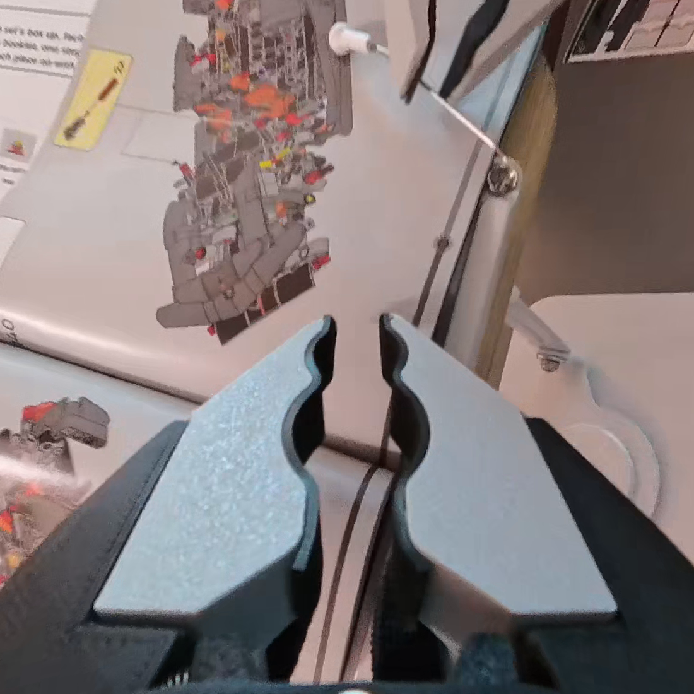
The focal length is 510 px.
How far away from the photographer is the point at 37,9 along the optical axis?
251 mm

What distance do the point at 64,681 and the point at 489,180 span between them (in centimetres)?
16.7

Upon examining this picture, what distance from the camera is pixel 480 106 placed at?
17.9cm

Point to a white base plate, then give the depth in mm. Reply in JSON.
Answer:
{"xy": [672, 390], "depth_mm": 269}

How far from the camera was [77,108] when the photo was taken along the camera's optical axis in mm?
231

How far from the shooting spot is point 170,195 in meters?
0.20

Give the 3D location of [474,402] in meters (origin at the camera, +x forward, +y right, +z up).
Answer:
(0.098, 0.025, -0.011)

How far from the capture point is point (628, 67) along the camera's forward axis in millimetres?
356

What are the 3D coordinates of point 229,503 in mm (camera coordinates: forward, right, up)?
(77, -18, -24)

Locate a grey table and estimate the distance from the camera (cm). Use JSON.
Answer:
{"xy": [672, 161], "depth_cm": 31.0}

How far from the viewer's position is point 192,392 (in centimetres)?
18.2

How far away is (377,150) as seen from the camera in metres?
0.18

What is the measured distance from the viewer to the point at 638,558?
6.7 cm

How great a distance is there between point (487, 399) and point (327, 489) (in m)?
0.08
